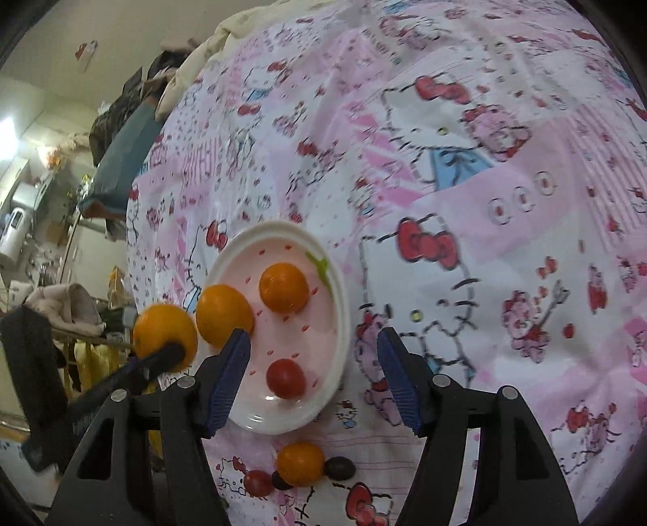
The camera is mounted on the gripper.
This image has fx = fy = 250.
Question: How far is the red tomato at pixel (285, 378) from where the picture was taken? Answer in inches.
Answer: 7.2 inches

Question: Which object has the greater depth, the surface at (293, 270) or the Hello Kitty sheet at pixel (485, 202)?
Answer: The surface at (293, 270)

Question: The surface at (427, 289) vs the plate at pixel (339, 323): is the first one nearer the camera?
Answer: Yes

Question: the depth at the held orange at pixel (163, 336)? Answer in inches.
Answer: 6.4 inches

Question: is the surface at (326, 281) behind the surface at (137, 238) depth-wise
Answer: No

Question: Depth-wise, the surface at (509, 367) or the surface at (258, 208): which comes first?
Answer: The surface at (509, 367)

